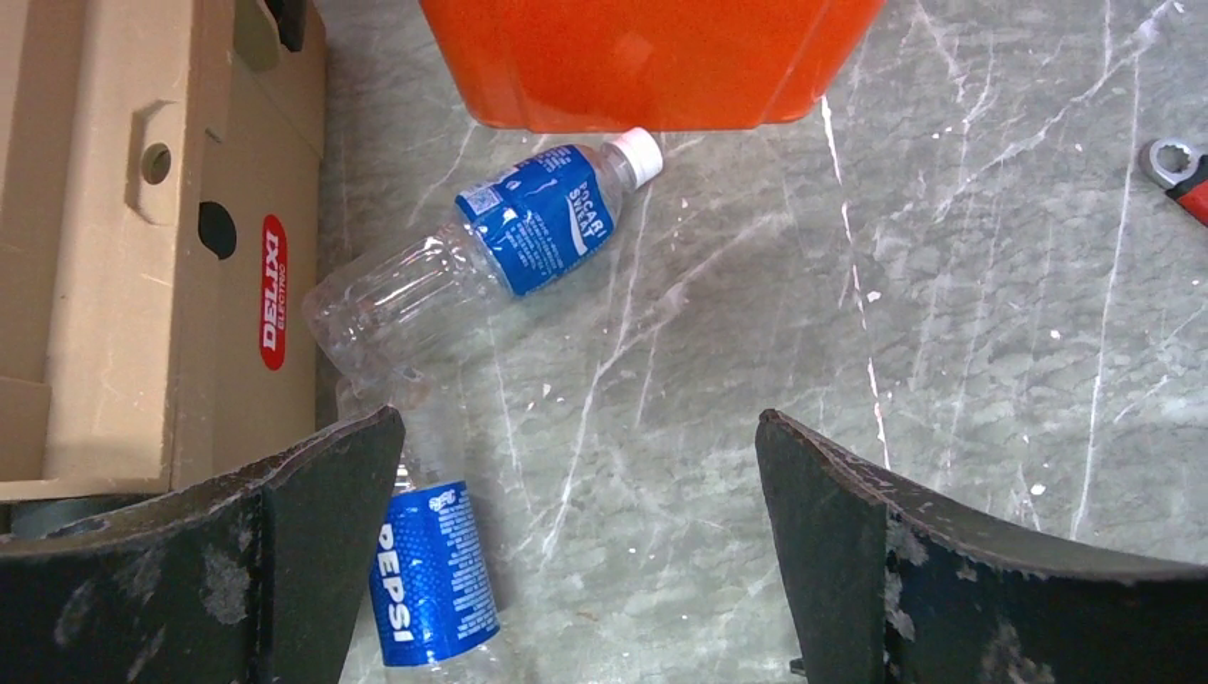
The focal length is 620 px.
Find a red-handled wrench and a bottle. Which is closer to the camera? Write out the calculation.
Red-handled wrench: pixel (1171, 160), depth ≈ 39.2 cm
Bottle: pixel (413, 292), depth ≈ 31.0 cm
Compare the depths: 31.0 < 39.2
Answer: bottle
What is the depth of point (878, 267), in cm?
37.8
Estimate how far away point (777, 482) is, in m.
0.131
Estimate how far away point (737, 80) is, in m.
0.349
